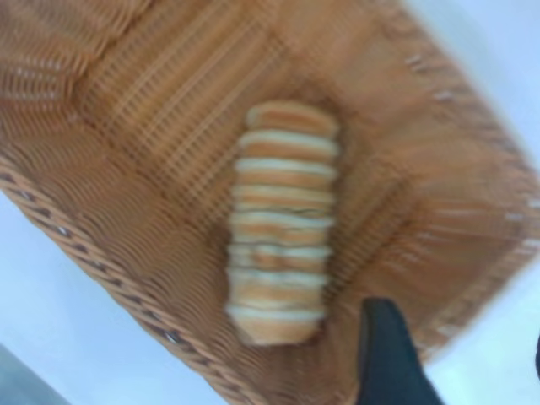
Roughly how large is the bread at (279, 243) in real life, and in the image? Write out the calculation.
Physical size ≈ 14.6 cm
Opposite edges: (272, 345), (290, 101)
Size in the image = √((290 - 272)² + (345 - 101)²) = 245 px
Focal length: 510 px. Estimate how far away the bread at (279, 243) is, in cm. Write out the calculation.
Distance = focal length · physical size / size in the image = 510 · 14.6 / 245 = 30.4 cm
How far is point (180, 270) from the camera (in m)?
0.313
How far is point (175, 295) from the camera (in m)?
0.296
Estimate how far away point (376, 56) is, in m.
0.287
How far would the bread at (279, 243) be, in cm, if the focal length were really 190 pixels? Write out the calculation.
Distance = focal length · physical size / size in the image = 190 · 14.6 / 245 = 11.3 cm
